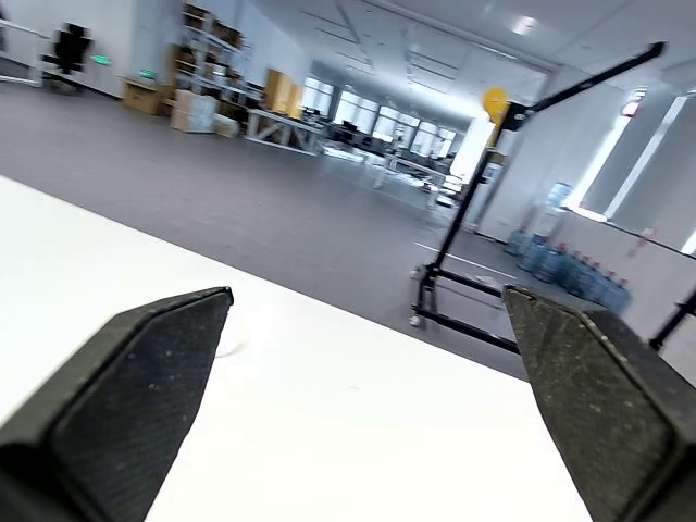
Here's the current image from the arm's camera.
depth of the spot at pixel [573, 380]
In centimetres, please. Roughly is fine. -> 7 centimetres.
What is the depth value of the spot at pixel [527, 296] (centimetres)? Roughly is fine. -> 9 centimetres.
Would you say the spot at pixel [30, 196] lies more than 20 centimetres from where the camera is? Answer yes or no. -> Yes.
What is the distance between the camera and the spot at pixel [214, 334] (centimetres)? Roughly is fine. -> 9 centimetres.
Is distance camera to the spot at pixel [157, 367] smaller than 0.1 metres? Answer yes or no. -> Yes.
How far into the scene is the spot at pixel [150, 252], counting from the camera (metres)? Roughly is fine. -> 0.40 metres.
